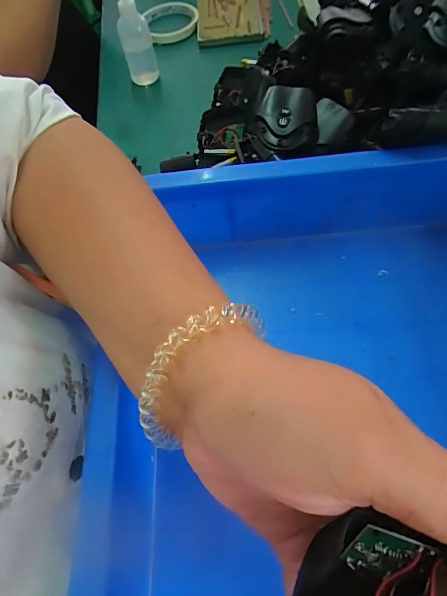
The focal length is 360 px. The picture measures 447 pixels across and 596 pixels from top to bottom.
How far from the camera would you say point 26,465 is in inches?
6.57

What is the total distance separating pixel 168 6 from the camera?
54.7 centimetres

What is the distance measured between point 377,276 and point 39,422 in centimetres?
27.3

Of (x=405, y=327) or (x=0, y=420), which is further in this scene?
(x=405, y=327)

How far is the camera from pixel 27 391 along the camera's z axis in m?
0.17

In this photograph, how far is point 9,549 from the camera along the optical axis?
0.16 m

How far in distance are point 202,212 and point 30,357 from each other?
176 millimetres

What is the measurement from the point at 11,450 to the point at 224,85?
414mm

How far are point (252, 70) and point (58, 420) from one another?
0.38 metres

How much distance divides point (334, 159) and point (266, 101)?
0.09 meters

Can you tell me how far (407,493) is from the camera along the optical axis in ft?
0.30

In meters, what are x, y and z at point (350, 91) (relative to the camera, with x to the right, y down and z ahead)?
(0.119, -0.193, 0.334)

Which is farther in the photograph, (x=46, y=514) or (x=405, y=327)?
(x=405, y=327)

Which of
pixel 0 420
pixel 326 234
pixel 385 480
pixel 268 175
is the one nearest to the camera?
pixel 385 480

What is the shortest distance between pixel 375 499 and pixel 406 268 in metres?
0.26

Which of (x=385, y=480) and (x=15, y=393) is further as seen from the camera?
(x=15, y=393)

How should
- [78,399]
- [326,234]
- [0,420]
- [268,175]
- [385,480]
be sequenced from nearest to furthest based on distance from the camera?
[385,480] < [0,420] < [78,399] < [268,175] < [326,234]

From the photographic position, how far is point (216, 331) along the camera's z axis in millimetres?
131

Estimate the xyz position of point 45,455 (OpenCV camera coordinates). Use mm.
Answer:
(-87, 77, 175)

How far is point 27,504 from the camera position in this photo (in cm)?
16.9

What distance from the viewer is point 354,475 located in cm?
9.5

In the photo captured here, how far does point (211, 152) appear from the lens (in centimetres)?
33.9

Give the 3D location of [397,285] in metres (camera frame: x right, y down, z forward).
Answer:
(0.149, -0.011, 0.305)
